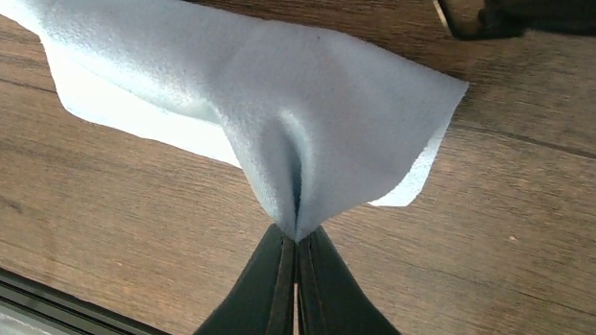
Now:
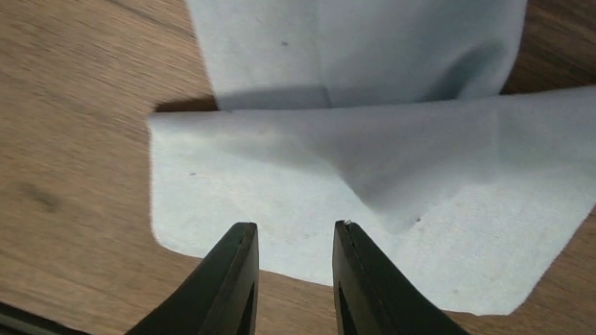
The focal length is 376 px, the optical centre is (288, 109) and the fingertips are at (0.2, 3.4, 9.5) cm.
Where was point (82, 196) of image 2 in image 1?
[25, 199]
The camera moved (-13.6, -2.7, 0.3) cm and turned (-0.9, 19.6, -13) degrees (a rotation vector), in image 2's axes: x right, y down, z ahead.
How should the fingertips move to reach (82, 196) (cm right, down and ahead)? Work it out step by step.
In image 1: (25, 199)
Lens distortion: small
Corrected for the turn = (25, 199) rotated by (0.9, -19.6, 13) degrees = (-261, 124)
Parallax in x = -261 - 82 = -343 px
Pixels from centre = -261 - 288 = -549 px
Depth = (focal length × move right - pixels from centre × move ahead) / parallax = (376 × (-13.6) - (-549) × 0.3) / (-343) = (-5113.6 - (-164.7)) / (-343) = -4948.9 / (-343) = 14.4 cm
Right of the camera = (x - centre x) × depth / focal length = (82 - 288) × 14.4 / 376 = -7.9 cm
Down from the camera = (y - centre y) × depth / focal length = (196 - 109) × 14.4 / 376 = 3.3 cm
From the fingertips = (right, down, depth) - fingertips = (-7.9, 3.3, 14.4) - (0.2, 3.4, 9.5) = (-8.1, -0.1, 4.9) cm
If I closed now, would that point be between the fingertips? no
